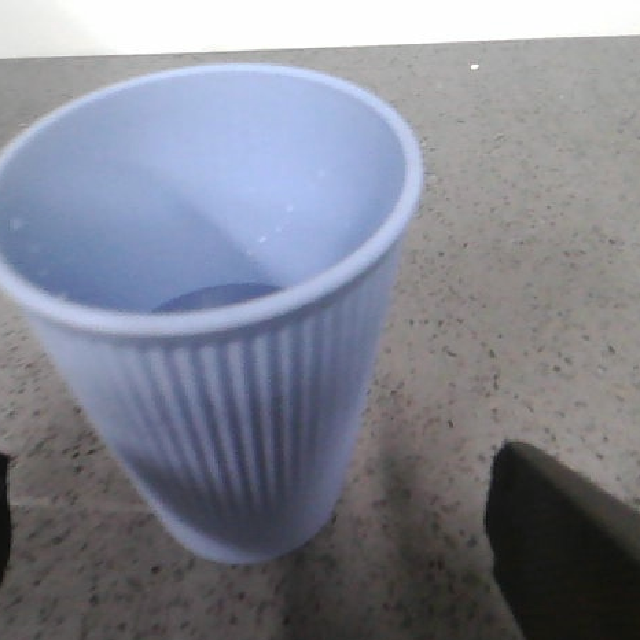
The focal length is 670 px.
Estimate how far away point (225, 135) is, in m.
0.16
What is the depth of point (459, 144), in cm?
31.3
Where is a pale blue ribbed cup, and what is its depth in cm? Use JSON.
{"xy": [191, 230], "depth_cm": 17.5}
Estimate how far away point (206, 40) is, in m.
0.40
